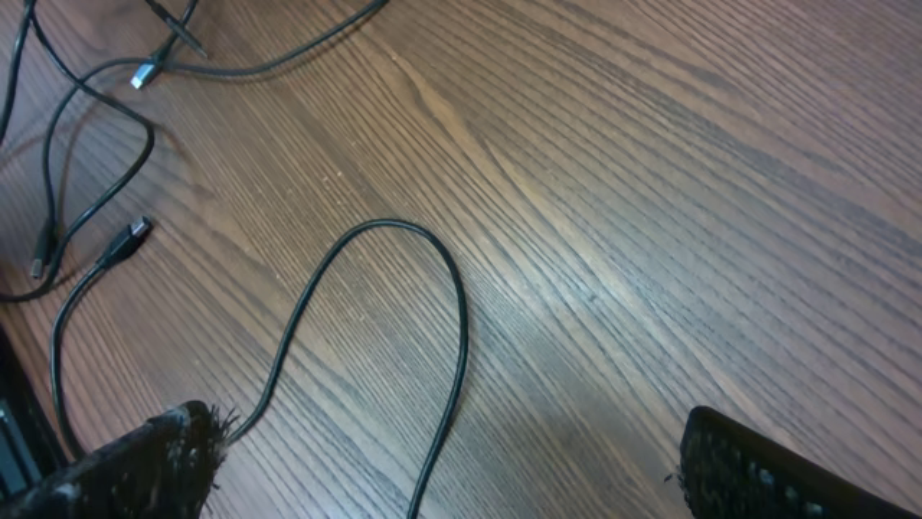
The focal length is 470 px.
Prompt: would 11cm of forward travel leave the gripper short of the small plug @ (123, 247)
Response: yes

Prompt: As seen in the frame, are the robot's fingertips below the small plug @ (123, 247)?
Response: yes

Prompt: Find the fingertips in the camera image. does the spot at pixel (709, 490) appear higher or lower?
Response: lower

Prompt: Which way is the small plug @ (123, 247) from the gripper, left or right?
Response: left

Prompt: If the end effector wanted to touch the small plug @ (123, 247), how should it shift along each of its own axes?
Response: left by 25.1cm / down by 6.6cm / forward by 24.5cm

